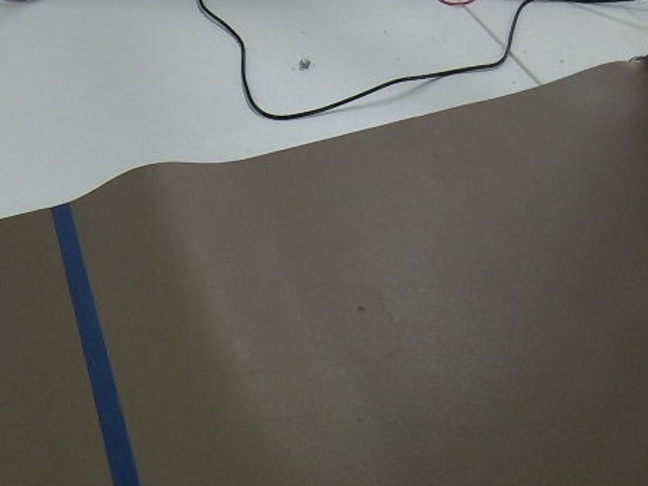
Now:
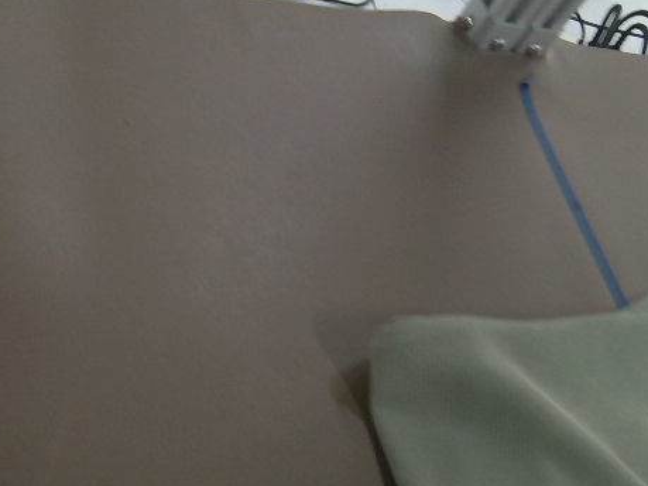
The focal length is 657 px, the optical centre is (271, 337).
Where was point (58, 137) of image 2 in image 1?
[304, 352]
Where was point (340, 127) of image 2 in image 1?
[580, 230]
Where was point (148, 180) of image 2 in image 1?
[409, 368]
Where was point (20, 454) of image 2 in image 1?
out of view
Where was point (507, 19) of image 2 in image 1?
out of view
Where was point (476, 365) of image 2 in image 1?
out of view
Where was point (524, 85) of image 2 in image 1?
out of view
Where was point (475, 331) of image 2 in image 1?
out of view
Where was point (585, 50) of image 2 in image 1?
out of view
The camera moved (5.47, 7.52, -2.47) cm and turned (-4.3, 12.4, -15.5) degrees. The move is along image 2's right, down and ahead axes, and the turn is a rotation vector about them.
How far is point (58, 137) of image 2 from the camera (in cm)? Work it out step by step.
Same point in image 1: (304, 352)
Lens distortion: small
Corrected for the turn = (304, 352) rotated by (4.3, -12.4, 15.5) degrees = (164, 292)
Shift in y = 292 − 137 = 155 px
Pixels from centre = 292 − 337 = -45 px
Depth = (focal length × move down − pixels from centre × move ahead) / shift = (657 × 7.52 − (-45) × (-2.47)) / 155 = (4940.64 − 111.15) / 155 = 4829.49 / 155 = 31.2 cm
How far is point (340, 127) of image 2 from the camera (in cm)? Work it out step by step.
Same point in image 1: (580, 230)
Lens distortion: small
Corrected for the turn = (580, 230) rotated by (4.3, -12.4, 15.5) degrees = (446, 252)
Shift in y = 252 − 127 = 125 px
Pixels from centre = 252 − 337 = -85 px
Depth = (focal length × move down − pixels from centre × move ahead) / shift = (657 × 7.52 − (-85) × (-2.47)) / 125 = (4940.64 − 209.95) / 125 = 4730.69 / 125 = 37.8 cm
